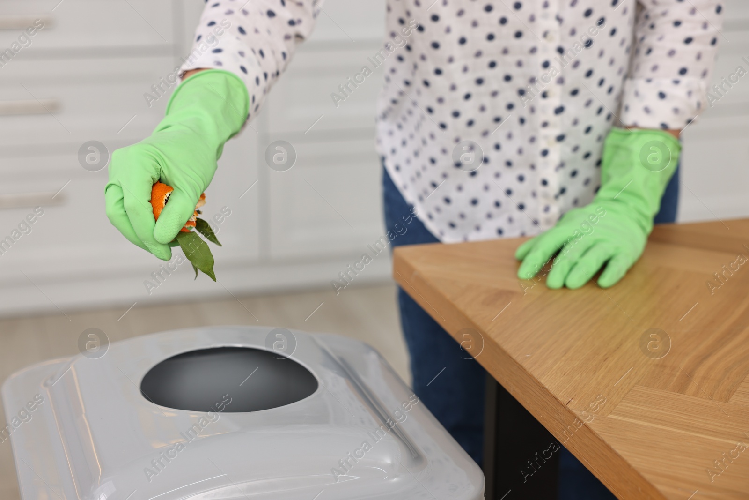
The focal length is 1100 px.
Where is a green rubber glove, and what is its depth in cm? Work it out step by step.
Pixel: (174, 158)
Endpoints: (125, 236), (231, 72)
Apparent size = sqrt((231 - 125)^2 + (236 - 72)^2) = 195 px
Real size ≈ 21.5 cm
Depth = focal length * real size / apparent size = 1100 * 21.5 / 195 = 121.3 cm
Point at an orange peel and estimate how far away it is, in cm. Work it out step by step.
Pixel: (164, 197)
Endpoints: (150, 191), (197, 217)
Apparent size = sqrt((197 - 150)^2 + (217 - 191)^2) = 54 px
Real size ≈ 5.7 cm
Depth = focal length * real size / apparent size = 1100 * 5.7 / 54 = 116.1 cm
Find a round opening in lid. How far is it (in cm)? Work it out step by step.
Pixel: (228, 380)
Endpoints: (142, 382), (315, 378)
Apparent size = sqrt((315 - 142)^2 + (382 - 378)^2) = 173 px
Real size ≈ 18.1 cm
Depth = focal length * real size / apparent size = 1100 * 18.1 / 173 = 115.1 cm
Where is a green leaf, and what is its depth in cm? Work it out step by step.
Pixel: (197, 252)
Endpoints: (181, 232), (215, 280)
Apparent size = sqrt((215 - 181)^2 + (280 - 232)^2) = 59 px
Real size ≈ 6.3 cm
Depth = focal length * real size / apparent size = 1100 * 6.3 / 59 = 117.5 cm
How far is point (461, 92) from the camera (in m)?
1.523
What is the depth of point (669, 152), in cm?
146.0
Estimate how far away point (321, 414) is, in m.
1.072
